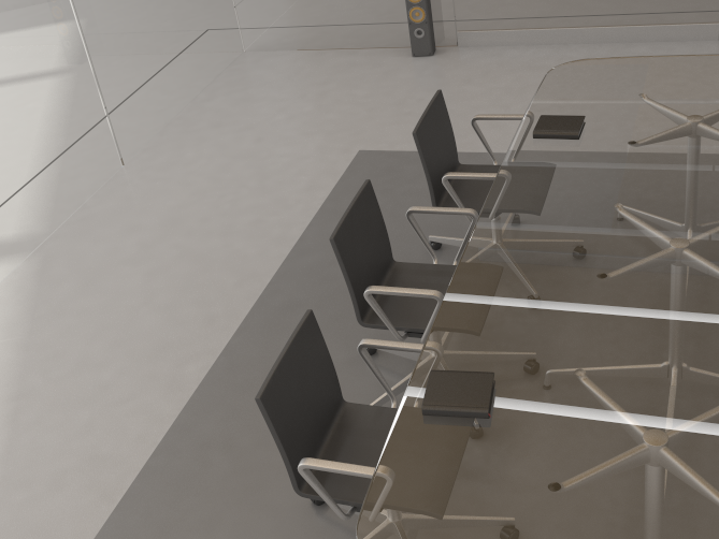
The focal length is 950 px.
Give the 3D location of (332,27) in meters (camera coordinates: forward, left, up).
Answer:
(7.02, 0.20, 1.80)

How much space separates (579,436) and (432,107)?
201 centimetres

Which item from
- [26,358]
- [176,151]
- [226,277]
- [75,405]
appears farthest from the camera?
[176,151]

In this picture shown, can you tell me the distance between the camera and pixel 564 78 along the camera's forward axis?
14.2 ft

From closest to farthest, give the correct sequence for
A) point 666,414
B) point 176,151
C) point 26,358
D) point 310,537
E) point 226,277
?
point 666,414, point 310,537, point 26,358, point 226,277, point 176,151

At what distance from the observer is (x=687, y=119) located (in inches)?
151

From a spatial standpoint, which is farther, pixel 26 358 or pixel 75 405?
pixel 26 358

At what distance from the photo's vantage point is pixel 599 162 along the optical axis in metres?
3.66

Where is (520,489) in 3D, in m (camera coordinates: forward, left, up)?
(2.39, -0.39, -0.54)

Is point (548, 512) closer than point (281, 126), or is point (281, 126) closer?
point (548, 512)

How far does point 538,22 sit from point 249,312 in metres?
3.28

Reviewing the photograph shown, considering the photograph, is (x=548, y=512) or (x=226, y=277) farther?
(x=226, y=277)

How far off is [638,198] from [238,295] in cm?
199

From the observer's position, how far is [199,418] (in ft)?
12.7

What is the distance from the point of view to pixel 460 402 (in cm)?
263

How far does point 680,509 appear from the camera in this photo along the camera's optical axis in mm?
2271

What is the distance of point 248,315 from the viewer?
4418 mm

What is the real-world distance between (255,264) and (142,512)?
1613 millimetres

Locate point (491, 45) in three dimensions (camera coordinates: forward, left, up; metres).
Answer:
(6.68, -0.92, 1.57)

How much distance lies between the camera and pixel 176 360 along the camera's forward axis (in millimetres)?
4219

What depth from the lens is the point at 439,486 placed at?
2.43 metres

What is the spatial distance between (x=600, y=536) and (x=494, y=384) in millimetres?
580

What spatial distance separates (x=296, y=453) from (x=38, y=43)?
3.31 metres
